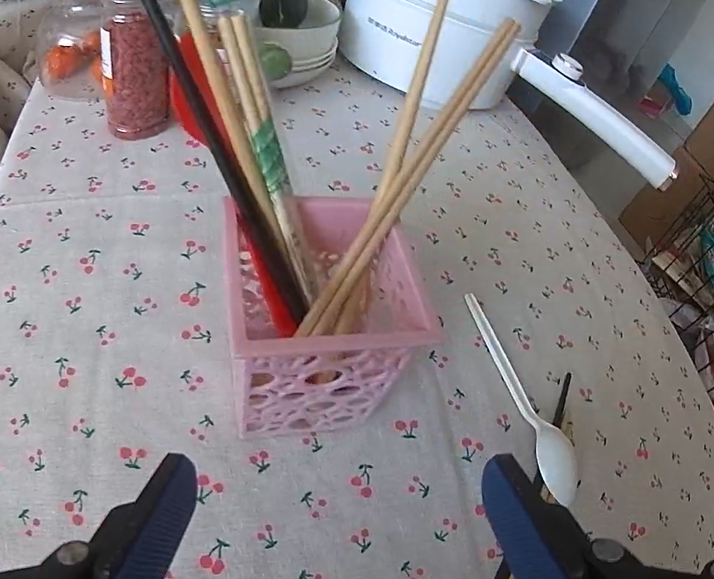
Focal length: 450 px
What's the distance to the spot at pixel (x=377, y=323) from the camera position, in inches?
8.0

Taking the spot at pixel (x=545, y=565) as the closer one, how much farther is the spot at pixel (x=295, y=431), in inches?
6.1

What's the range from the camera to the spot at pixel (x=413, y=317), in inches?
6.8

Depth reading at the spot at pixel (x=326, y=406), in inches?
8.1

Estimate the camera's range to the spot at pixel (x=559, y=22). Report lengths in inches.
20.2

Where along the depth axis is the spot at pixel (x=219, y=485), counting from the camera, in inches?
7.9

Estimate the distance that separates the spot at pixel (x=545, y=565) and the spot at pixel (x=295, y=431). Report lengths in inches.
6.7

